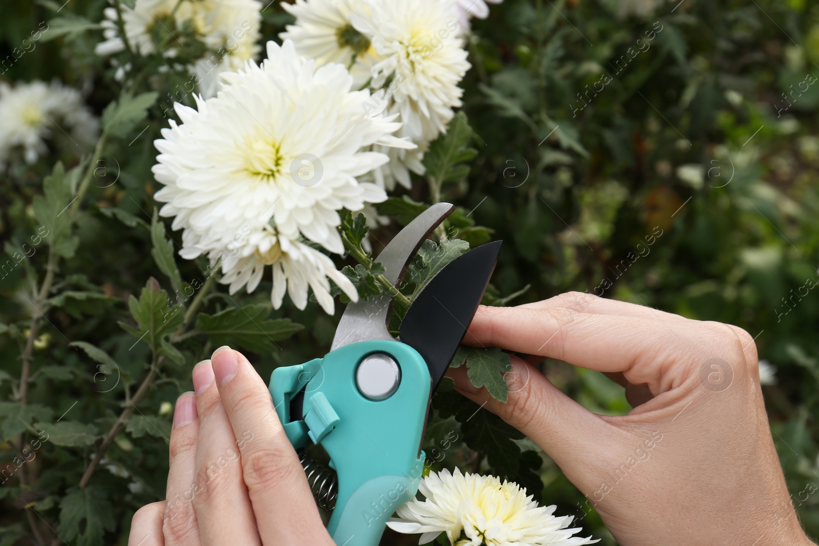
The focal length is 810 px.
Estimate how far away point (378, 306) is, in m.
0.282
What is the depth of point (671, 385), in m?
0.282
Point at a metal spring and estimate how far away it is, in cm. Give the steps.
Pixel: (320, 480)
Endpoints: (303, 450), (334, 507)
Span in the image = sqrt((334 - 303)^2 + (507 - 450)^2) = 65 px
Physical span: about 2.3 cm
Depth = focal length * physical span / span in the image = 810 * 2.3 / 65 = 28.7 cm
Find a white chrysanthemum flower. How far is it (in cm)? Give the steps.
Pixel: (274, 171)
Endpoints: (227, 282), (318, 68)
Span in the image = sqrt((318 - 227)^2 + (282 - 68)^2) = 233 px
Physical span: about 7.3 cm
Depth = focal length * physical span / span in the image = 810 * 7.3 / 233 = 25.4 cm
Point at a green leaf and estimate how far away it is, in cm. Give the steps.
Pixel: (246, 327)
Endpoints: (196, 325), (303, 328)
Span in the image = sqrt((303 - 196)^2 + (328 - 325)^2) = 107 px
Physical span: about 4.1 cm
Depth = focal length * physical span / span in the image = 810 * 4.1 / 107 = 31.0 cm
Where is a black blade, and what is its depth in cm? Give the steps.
Pixel: (449, 308)
Endpoints: (431, 391), (490, 242)
Span in the image = sqrt((490 - 431)^2 + (391 - 242)^2) = 160 px
Physical span: about 5.3 cm
Depth = focal length * physical span / span in the image = 810 * 5.3 / 160 = 26.8 cm
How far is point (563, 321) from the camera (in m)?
0.284
